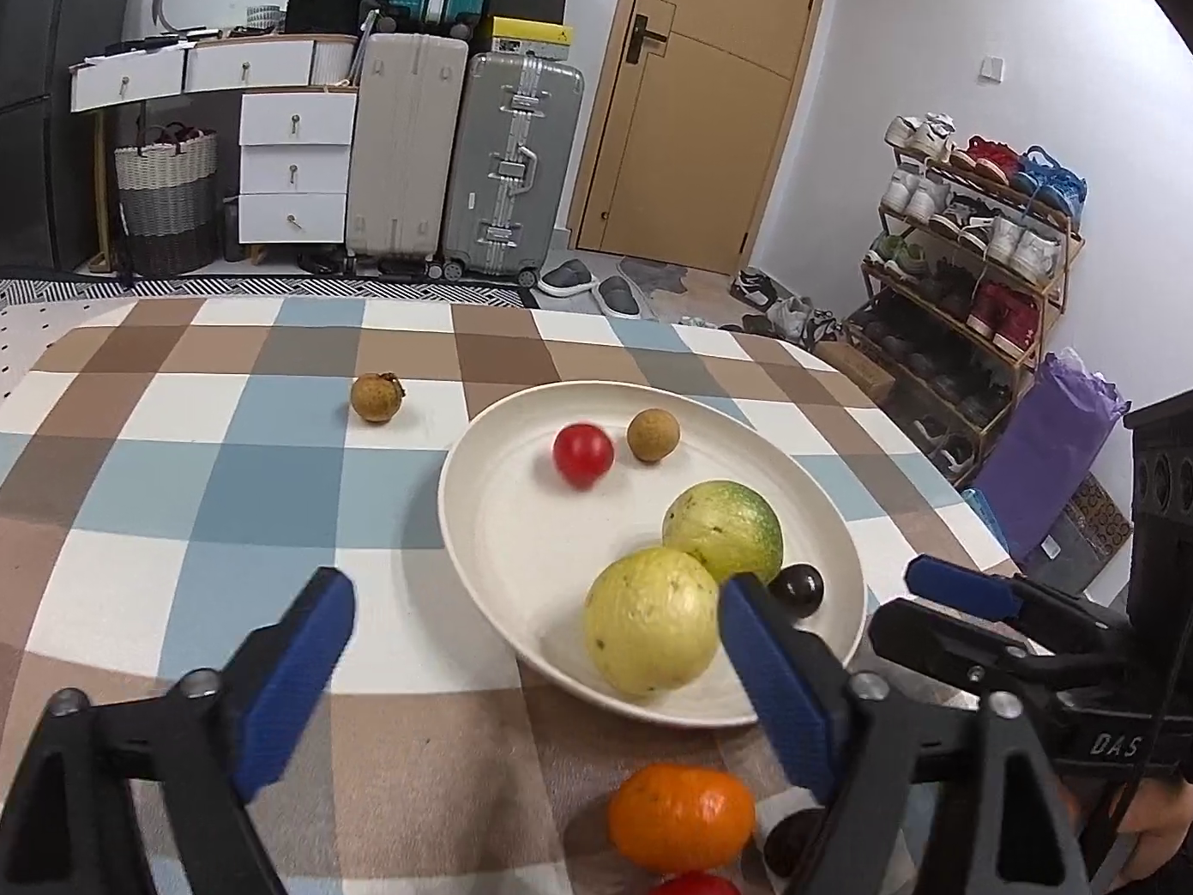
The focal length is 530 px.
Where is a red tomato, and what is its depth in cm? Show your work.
Location: (581, 453)
Endpoints: (561, 429), (601, 474)
Span in pixels = √((601 - 561)² + (474 - 429)²) = 60 px
True span ≈ 2.8 cm
Distance = focal length × true span / span in pixels = 530 × 2.8 / 60 = 24.7 cm
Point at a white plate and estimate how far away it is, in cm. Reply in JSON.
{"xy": [529, 542], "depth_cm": 22.1}
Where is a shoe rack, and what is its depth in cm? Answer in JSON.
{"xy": [986, 433], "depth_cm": 103.5}
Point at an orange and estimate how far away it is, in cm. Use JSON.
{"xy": [671, 817], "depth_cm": 10.6}
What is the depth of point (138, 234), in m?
1.21
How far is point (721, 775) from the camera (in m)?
0.12
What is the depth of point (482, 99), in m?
1.27
